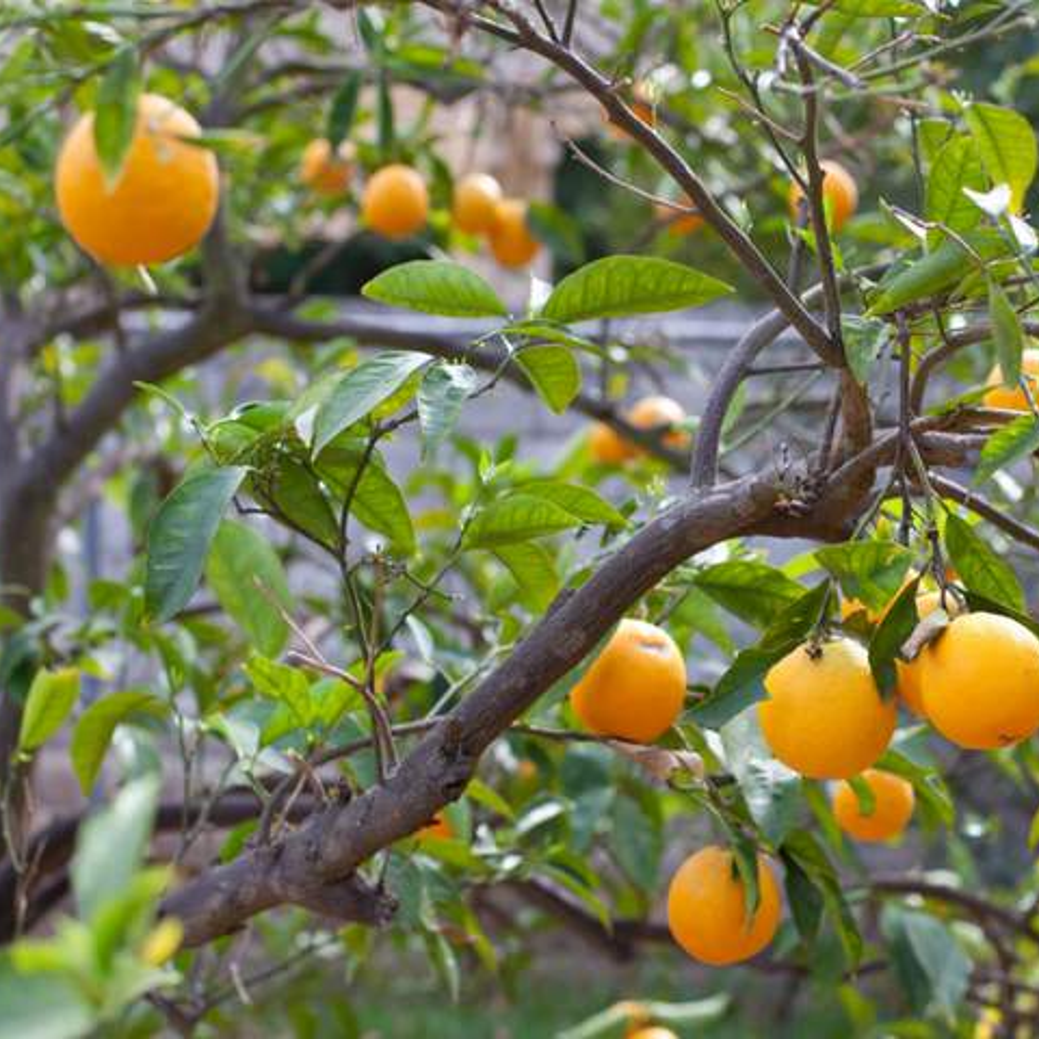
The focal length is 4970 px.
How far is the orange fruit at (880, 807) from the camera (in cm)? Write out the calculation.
Edge pixels: (830, 806), (915, 806)
Physical size ~ 5.2 cm
Size in pixels = 915 - 830 = 85 px
Depth = focal length * physical size / size in pixels = 4970 * 5.2 / 85 = 304.0 cm
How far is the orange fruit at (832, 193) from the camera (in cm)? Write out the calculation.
Edge pixels: (832, 160), (832, 230)
Physical size ~ 5.1 cm
Size in pixels = 230 - 160 = 70 px
Depth = focal length * physical size / size in pixels = 4970 * 5.1 / 70 = 362.1 cm
